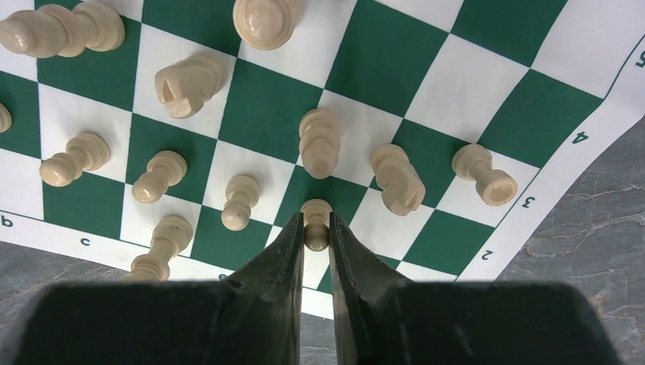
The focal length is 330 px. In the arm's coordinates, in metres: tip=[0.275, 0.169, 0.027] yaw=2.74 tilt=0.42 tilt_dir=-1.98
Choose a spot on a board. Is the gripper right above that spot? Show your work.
Board: pixel (511, 76)
Spot straight below the gripper: (316, 217)
Offset right in the image ≈ 0.082 m
Offset up in the image ≈ 0.061 m
Image right, in the arm's axes = (cos(yaw), sin(yaw)) = (cos(2.74), sin(2.74)) = (-0.920, 0.391)
Image up, in the arm's axes = (-sin(yaw), cos(yaw)) = (-0.391, -0.920)
Move = offset right × image right + offset up × image up = 0.082 × (-0.920, 0.391) + 0.061 × (-0.391, -0.920) = (-0.099, -0.024) m
Goal = tip + move = (0.275, 0.169) + (-0.099, -0.024) = (0.176, 0.145) m
Distance to move = √((-0.099)² + (-0.024)²) = 0.102 m
Lined up (within 0.02 m)? 0.102 ≥ 0.02, so no
